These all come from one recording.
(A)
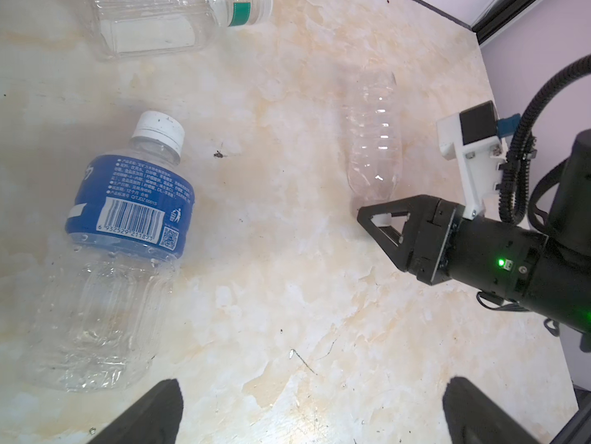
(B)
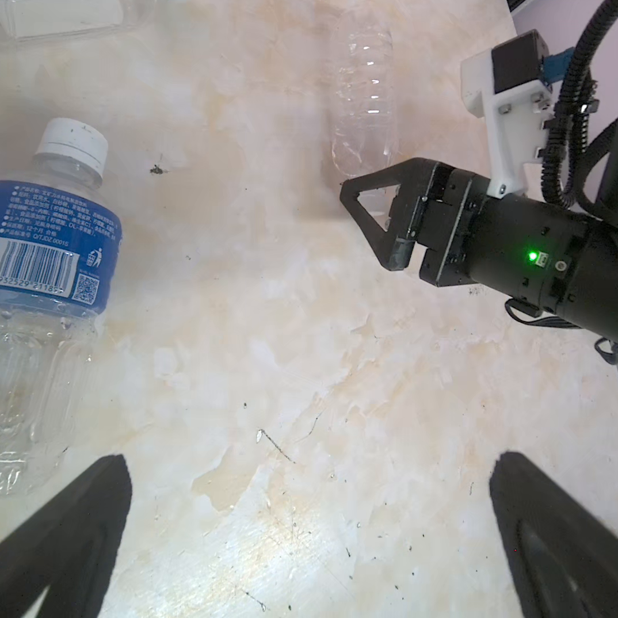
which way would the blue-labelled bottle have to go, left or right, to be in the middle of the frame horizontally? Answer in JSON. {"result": "right"}
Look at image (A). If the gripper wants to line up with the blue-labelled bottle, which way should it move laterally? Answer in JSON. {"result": "left"}
